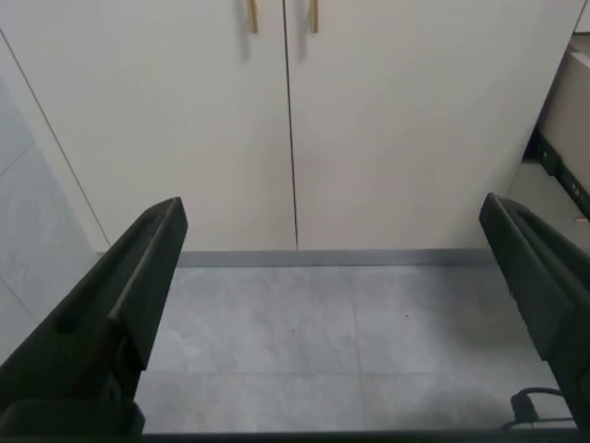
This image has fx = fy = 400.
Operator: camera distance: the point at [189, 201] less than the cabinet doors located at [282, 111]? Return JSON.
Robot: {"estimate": false}
